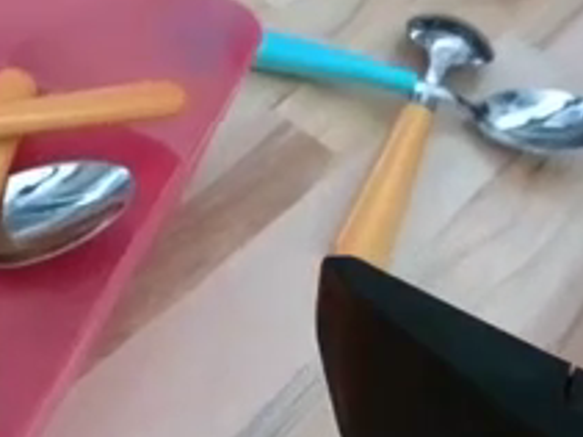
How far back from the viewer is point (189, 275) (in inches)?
12.17

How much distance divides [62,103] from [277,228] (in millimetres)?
91

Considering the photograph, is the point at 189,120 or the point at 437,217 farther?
the point at 437,217

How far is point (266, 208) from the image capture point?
1.122 feet

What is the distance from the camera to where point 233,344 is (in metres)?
0.296

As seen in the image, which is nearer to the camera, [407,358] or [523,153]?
[407,358]

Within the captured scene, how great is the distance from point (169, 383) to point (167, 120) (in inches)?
4.05

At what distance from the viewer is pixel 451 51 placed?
1.391 feet

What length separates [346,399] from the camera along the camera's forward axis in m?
0.103

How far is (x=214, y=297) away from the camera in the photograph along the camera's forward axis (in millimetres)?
306

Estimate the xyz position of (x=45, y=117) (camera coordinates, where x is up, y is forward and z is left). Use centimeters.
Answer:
(3.5, 30.0, 8.5)

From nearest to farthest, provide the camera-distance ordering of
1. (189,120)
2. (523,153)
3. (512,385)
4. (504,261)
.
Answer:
1. (512,385)
2. (189,120)
3. (504,261)
4. (523,153)

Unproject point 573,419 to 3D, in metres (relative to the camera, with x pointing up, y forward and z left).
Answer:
(-0.014, 0.074, -0.020)

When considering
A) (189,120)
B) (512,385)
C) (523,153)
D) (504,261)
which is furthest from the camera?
(523,153)

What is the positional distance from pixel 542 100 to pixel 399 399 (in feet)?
1.092

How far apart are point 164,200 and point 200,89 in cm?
5.8

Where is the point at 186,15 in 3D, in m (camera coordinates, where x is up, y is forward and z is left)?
(0.072, 0.313, 0.037)

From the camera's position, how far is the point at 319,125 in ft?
1.252

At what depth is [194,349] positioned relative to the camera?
0.291 metres

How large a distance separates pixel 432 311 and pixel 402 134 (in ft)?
0.955

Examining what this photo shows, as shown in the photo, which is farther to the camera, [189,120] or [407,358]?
[189,120]

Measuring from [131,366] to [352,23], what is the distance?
227mm

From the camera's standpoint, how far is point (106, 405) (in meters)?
0.267
